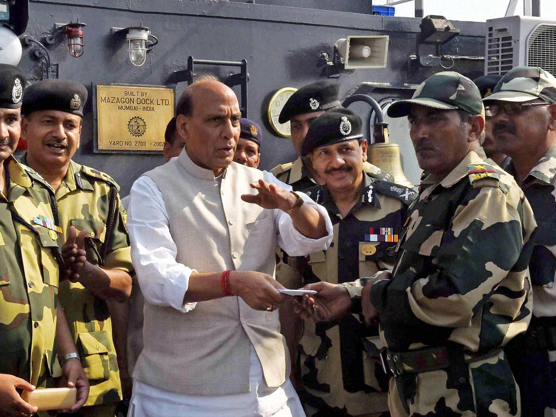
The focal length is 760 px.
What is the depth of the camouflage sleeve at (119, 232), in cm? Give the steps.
Opposite edges: (125, 196), (130, 274)
Physical span ≈ 33.4 cm
Span in pixels = sqrt((130 - 125)^2 + (274 - 196)^2) = 78 px
Distance from the camera = focal length * physical span / span in pixels = 760 * 33.4 / 78 = 325.4 cm
